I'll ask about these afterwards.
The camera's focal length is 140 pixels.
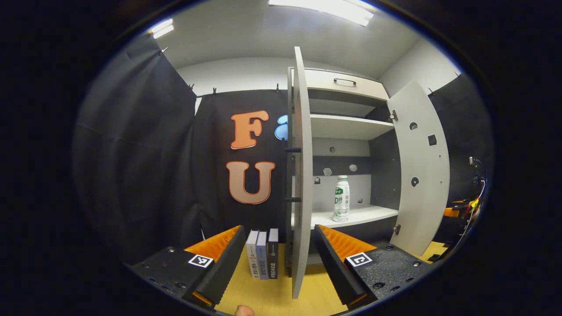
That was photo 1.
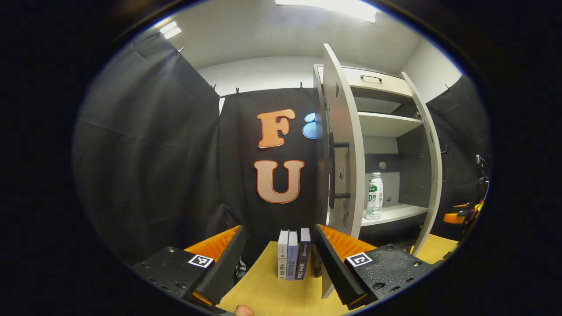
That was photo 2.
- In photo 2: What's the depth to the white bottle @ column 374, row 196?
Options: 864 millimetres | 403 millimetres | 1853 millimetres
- 403 millimetres
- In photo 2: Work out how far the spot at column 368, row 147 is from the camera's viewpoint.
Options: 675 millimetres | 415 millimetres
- 675 millimetres
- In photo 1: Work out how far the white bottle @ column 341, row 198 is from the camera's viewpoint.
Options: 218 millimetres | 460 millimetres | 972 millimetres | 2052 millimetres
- 460 millimetres
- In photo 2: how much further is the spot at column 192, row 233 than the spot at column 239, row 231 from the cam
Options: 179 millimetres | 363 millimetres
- 363 millimetres
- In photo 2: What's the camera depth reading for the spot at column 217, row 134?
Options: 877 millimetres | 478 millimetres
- 877 millimetres
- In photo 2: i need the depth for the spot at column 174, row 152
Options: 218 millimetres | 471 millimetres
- 471 millimetres
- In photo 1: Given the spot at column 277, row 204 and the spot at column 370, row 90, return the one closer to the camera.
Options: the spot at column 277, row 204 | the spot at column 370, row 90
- the spot at column 370, row 90
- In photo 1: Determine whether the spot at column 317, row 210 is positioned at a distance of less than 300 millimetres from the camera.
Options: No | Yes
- No
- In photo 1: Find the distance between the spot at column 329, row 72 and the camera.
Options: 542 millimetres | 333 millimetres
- 542 millimetres
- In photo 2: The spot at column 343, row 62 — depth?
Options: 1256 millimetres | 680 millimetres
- 1256 millimetres
